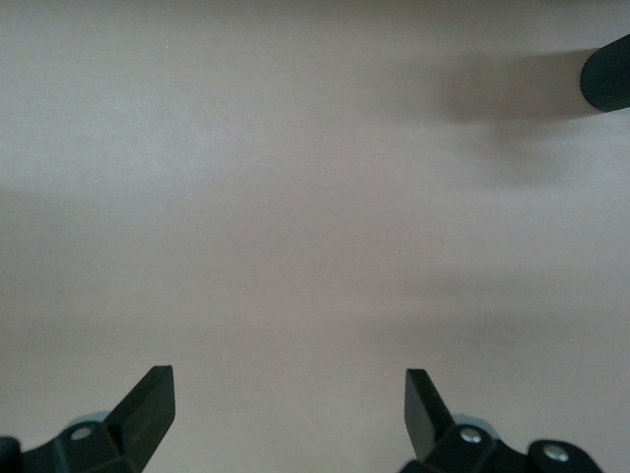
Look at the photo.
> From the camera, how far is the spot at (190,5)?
57 centimetres.
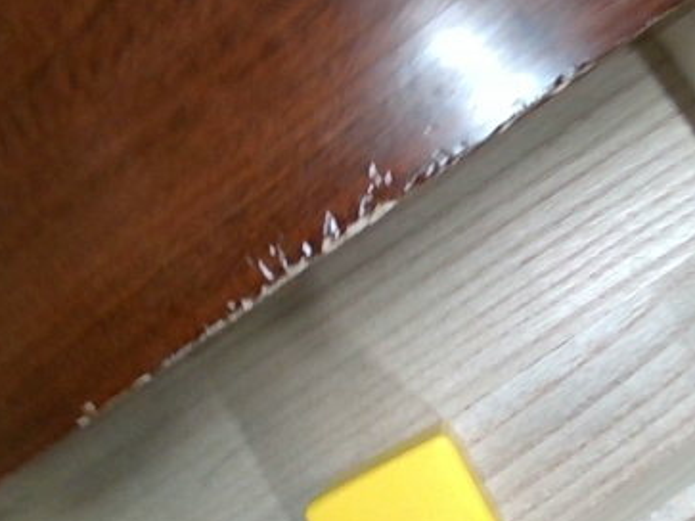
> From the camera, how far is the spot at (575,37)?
18 centimetres.
